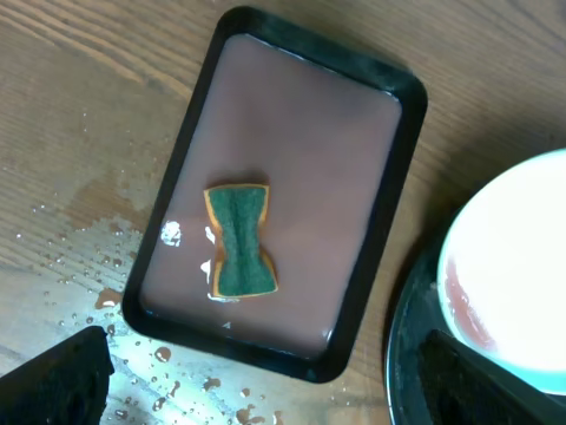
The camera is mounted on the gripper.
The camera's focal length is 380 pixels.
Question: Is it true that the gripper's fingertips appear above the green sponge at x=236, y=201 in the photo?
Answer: No.

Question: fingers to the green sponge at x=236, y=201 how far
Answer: Something like 22.1 centimeters.

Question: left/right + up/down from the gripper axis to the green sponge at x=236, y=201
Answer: It's 2.3 centimeters left and 5.6 centimeters down in the gripper's frame.

